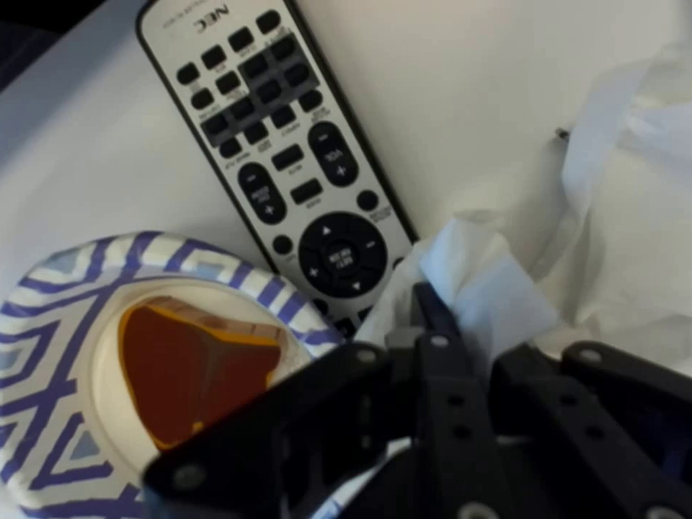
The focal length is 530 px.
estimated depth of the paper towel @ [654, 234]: 154 millimeters.
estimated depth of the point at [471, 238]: 152 millimeters.
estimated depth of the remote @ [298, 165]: 177 millimeters.
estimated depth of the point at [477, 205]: 189 millimeters.
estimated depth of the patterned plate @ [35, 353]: 183 millimeters.
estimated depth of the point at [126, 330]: 192 millimeters.
